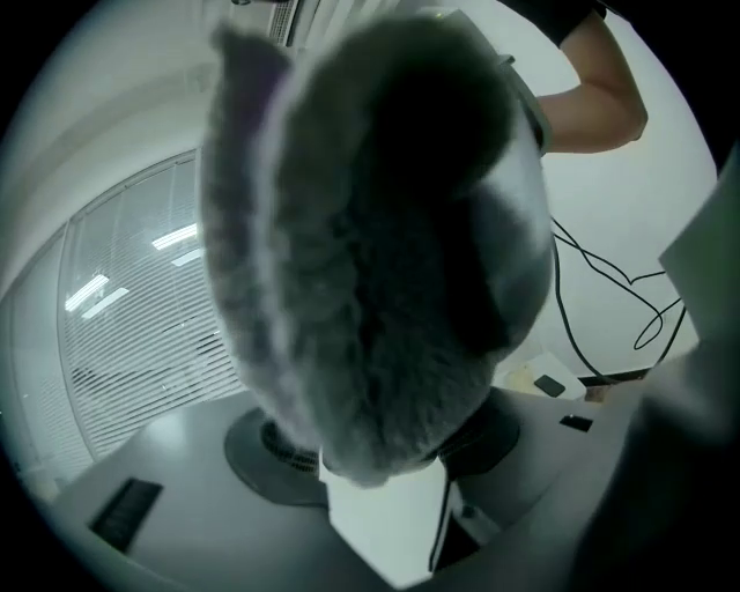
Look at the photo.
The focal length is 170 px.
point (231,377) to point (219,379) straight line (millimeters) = 49
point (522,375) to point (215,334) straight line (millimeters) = 1205
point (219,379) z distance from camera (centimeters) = 47
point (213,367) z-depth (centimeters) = 47
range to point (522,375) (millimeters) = 544
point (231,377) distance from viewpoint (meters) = 0.49
